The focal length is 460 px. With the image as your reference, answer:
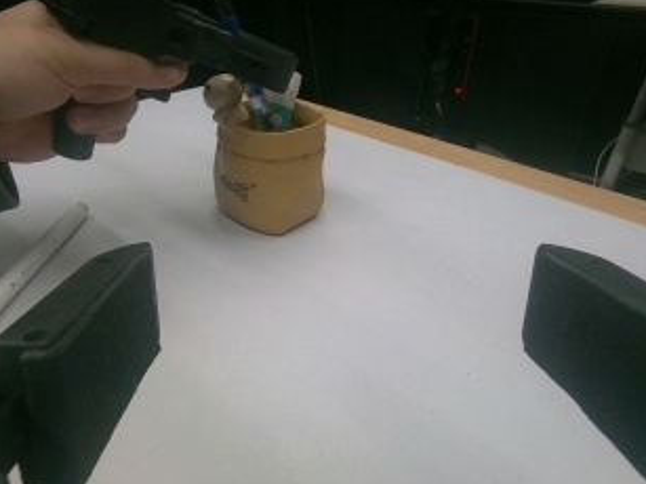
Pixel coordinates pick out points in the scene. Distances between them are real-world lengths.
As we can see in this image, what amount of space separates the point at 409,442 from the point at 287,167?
0.596 feet

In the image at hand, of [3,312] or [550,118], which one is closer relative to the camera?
[3,312]

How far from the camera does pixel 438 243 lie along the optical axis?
0.332m

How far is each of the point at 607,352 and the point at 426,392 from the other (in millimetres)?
148

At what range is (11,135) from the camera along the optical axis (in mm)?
242

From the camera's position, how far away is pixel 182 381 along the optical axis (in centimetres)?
21.5

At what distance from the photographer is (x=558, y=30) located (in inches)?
64.55

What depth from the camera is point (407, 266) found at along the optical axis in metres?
0.306

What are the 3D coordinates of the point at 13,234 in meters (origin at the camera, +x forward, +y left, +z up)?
(0.312, 0.222, 0.005)

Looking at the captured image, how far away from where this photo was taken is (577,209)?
38.3cm

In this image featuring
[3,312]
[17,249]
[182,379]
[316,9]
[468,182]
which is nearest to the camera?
[182,379]

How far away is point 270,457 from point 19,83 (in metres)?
0.209

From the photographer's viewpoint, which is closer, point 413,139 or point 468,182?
point 468,182

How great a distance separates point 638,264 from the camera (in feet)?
1.053

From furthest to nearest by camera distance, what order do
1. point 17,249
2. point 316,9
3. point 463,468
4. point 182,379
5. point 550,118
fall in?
point 550,118
point 316,9
point 17,249
point 182,379
point 463,468

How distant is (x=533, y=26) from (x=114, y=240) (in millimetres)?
1861

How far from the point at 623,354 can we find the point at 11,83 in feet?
0.840

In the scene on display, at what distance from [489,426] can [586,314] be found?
0.463ft

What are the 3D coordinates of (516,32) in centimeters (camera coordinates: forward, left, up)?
(179.0, -73.7, 80.2)

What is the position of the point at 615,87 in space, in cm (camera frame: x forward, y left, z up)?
(155.4, -95.4, 50.7)

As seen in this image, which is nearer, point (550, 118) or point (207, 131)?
point (207, 131)

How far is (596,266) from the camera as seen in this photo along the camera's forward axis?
0.289 ft

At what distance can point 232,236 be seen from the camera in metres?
0.325
